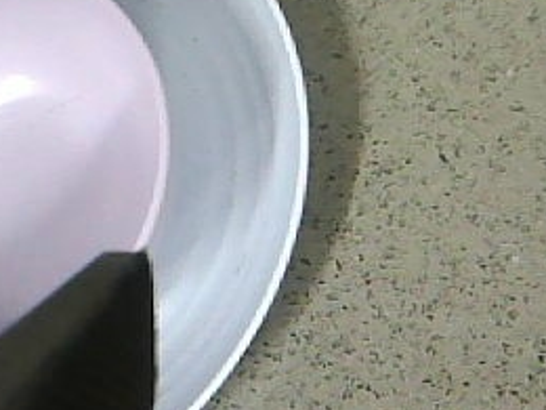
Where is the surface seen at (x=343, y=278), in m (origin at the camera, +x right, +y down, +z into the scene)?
(0.023, 0.024, 0.349)

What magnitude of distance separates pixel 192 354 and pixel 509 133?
0.410 feet

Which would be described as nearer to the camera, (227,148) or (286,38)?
(286,38)

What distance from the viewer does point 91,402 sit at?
3.80 inches

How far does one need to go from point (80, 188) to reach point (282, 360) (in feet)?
0.296

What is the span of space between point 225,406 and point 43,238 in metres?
0.084

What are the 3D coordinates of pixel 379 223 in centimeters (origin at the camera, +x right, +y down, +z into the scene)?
(3.5, 0.7, 35.0)

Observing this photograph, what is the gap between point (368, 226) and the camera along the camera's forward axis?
351 millimetres

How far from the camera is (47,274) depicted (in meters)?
0.366

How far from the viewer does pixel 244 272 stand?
0.341 m

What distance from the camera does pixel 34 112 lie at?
14.91 inches

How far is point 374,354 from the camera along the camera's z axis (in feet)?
1.121

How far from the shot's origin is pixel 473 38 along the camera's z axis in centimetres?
35.5

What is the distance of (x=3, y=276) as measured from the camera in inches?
14.58

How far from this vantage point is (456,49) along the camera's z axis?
35.6cm

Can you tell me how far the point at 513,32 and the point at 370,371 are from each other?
0.125 meters

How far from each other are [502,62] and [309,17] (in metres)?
0.072

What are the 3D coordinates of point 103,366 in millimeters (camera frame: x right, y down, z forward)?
(-15, 14, 99)

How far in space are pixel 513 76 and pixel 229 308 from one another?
12.2cm
